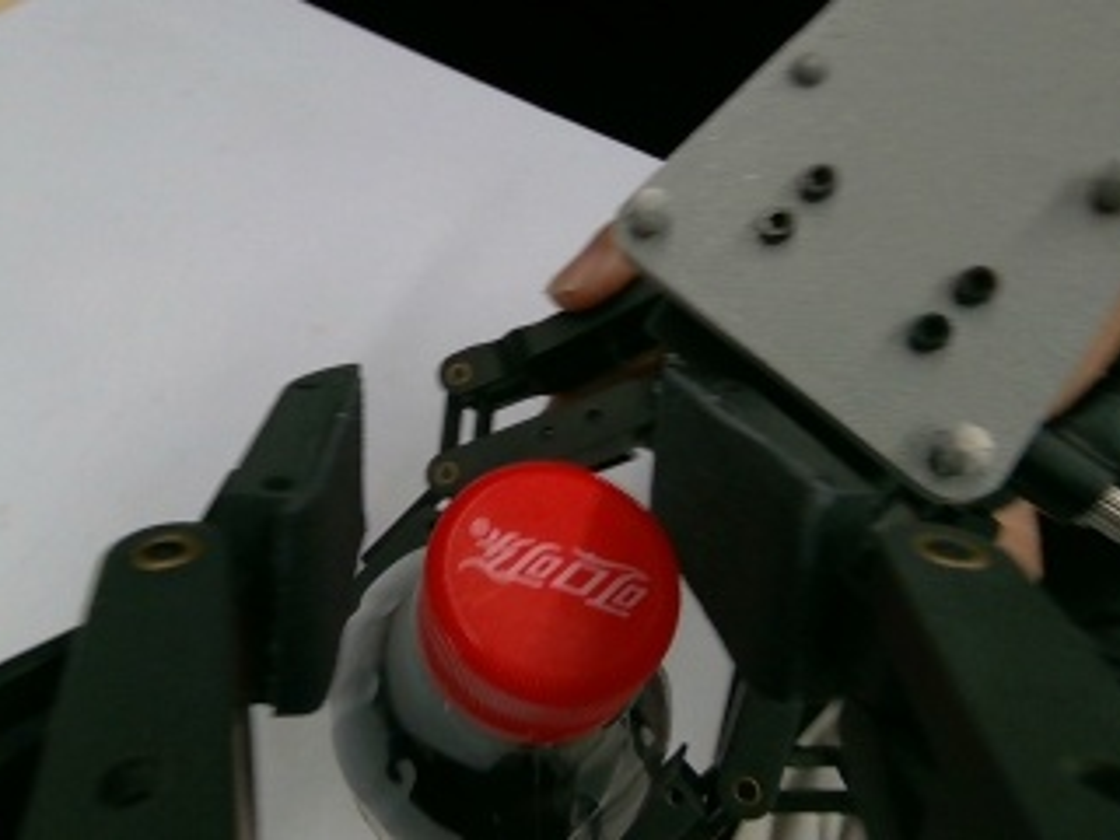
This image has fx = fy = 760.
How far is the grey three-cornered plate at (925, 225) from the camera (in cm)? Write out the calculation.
Actual size ≈ 5.2 cm
Edges: (787, 46), (1115, 298)
Size in the image = √((1115 - 787)² + (298 - 46)²) = 414 px
Depth = focal length · actual size / size in the image = 760 · 5.2 / 414 = 9.5 cm
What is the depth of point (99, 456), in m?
0.30
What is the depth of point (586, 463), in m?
0.16
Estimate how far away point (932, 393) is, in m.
0.09
